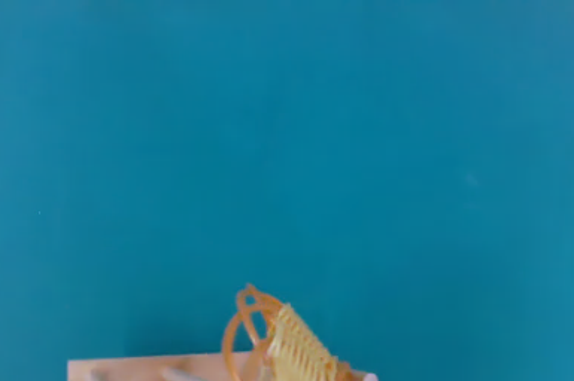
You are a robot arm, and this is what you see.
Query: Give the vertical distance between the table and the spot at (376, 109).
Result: 0mm
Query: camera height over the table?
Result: 468mm
